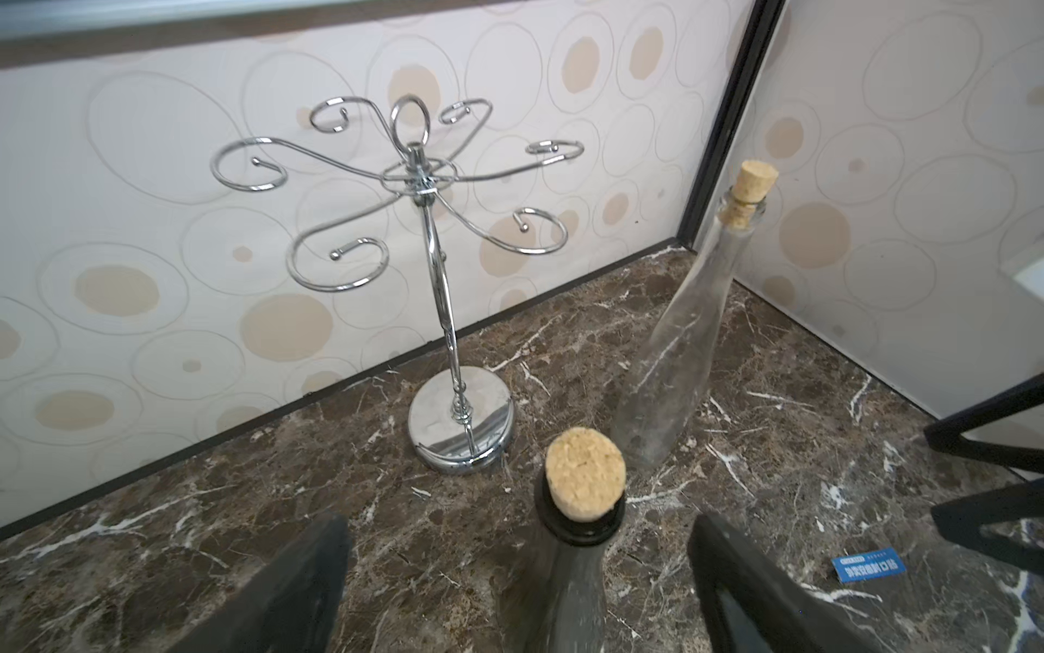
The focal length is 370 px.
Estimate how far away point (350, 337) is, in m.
0.541
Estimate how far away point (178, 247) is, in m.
0.371
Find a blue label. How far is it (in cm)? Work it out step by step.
Location: (878, 563)
Endpoints: (837, 571), (900, 559)
Apparent size = √((900 - 837)² + (571 - 559)²) = 64 px
Real size ≈ 7.0 cm
Distance = focal length × real size / apparent size = 370 × 7.0 / 64 = 40.5 cm
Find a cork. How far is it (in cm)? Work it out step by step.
Location: (585, 470)
Endpoints: (545, 474), (625, 474)
Apparent size = 625 - 545 = 80 px
Real size ≈ 2.2 cm
Distance = focal length × real size / apparent size = 370 × 2.2 / 80 = 10.2 cm
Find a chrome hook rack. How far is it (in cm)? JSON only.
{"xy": [462, 438], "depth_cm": 45.8}
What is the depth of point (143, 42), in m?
0.281
